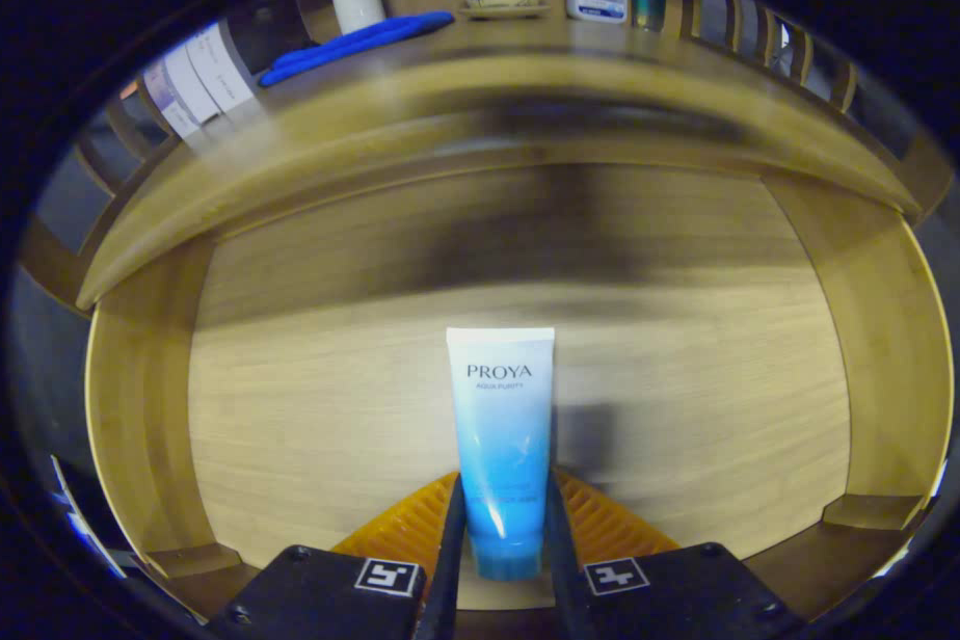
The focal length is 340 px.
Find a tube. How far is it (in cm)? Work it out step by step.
Pixel: (501, 433)
Edges: (458, 454), (550, 454)
Span in the image = 550 - 458 = 92 px
Actual span ~ 3.4 cm
Depth = focal length * actual span / span in the image = 340 * 3.4 / 92 = 12.6 cm
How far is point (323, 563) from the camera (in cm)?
5.8
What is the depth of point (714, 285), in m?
0.167
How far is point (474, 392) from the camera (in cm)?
11.7
